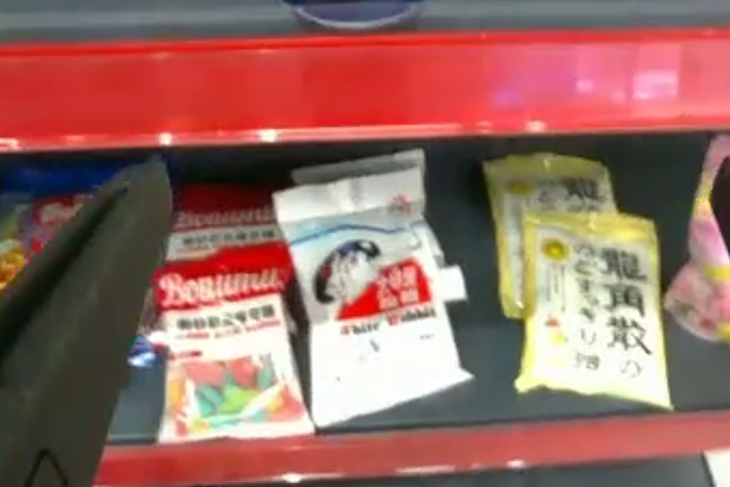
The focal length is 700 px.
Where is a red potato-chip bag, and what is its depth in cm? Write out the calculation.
Location: (235, 397)
Edges: (227, 248), (236, 435)
Span in the image = √((236 − 227)² + (435 − 248)²) = 187 px
True span ≈ 16.9 cm
Depth = focal length × true span ÷ span in the image = 700 × 16.9 ÷ 187 = 63.3 cm
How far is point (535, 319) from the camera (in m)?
0.640
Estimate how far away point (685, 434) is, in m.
0.625
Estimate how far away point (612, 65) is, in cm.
27.2
